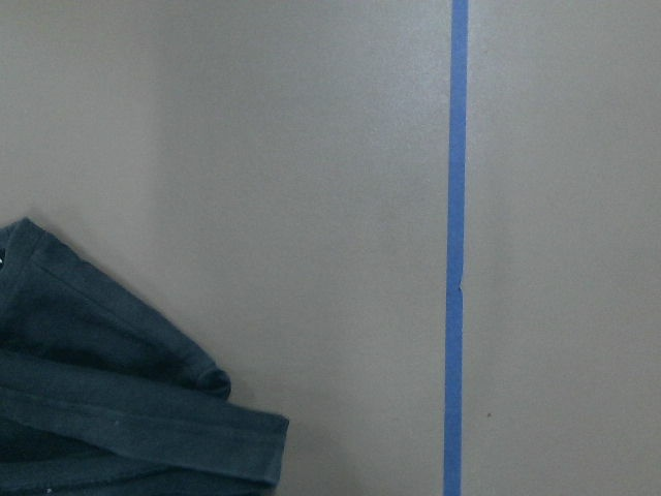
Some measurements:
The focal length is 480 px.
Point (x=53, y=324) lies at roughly 28.7 centimetres from the camera.
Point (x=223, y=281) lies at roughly 29.4 centimetres from the camera.
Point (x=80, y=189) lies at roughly 30.4 centimetres from the camera.
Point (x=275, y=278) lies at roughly 29.3 centimetres from the camera.
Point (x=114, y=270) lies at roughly 29.6 centimetres from the camera.
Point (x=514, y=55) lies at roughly 30.2 centimetres from the camera.
